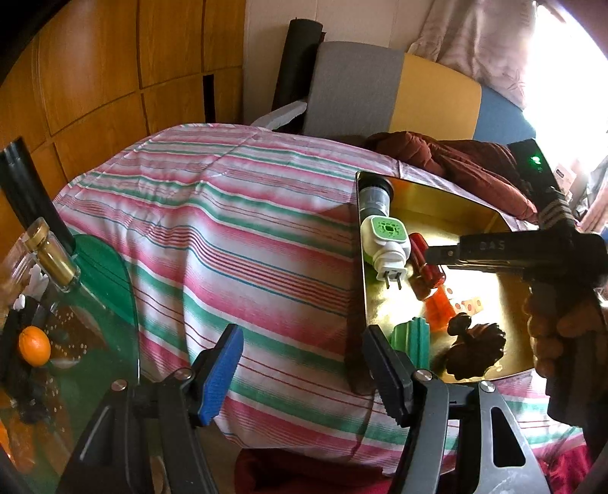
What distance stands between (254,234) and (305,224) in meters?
0.067

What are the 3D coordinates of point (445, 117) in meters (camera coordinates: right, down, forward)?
(0.604, -0.625, 0.696)

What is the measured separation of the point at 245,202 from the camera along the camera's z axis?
0.324 meters

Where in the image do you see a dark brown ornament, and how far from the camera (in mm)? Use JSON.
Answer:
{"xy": [475, 349], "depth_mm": 147}

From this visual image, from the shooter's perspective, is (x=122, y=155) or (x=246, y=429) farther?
(x=122, y=155)

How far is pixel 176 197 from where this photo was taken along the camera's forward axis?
1.064ft

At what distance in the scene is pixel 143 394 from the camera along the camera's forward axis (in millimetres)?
63

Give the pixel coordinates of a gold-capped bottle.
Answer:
(56, 258)

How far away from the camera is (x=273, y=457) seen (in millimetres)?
147

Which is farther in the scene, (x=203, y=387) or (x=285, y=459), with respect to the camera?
(x=285, y=459)

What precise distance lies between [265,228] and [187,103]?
948 mm

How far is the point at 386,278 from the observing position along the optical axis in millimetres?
207

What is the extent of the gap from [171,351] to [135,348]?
4.3 centimetres

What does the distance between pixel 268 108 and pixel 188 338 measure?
4.599ft

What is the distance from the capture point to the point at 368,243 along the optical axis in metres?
0.221

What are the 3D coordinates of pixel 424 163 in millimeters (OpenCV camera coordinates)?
(284, -235, 450)

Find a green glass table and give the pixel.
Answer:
[106, 304]

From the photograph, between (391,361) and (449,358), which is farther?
(449,358)

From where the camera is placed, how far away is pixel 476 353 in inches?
5.69

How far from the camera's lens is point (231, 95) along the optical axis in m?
1.011

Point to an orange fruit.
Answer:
[34,345]

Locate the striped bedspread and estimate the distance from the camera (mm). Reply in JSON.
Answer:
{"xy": [235, 236], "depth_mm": 278}
